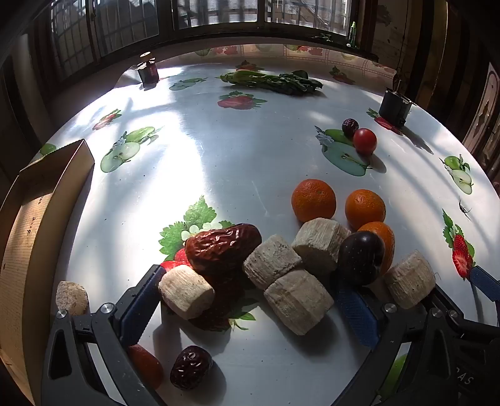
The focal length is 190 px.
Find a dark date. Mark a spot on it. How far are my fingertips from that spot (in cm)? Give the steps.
Where the fingertips would meet: pixel (248, 260), depth ~ 13.1 cm
Dark date: pixel (214, 251), depth ~ 9.5 cm
Forward = object depth - fingertip depth = 9.5 - 13.1 = -3.6 cm
Right of the fingertips ~ -1.7 cm
Down from the fingertips ~ -1.4 cm
Distance = sqrt(forward**2 + right**2 + down**2) = sqrt((-3.6)**2 + (-1.7)**2 + (-1.4)**2) = 4.2 cm
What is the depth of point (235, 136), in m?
0.20
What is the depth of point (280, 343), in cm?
8.6
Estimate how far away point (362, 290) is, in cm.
7.7
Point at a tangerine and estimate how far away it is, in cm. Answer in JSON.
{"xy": [313, 199], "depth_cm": 11.6}
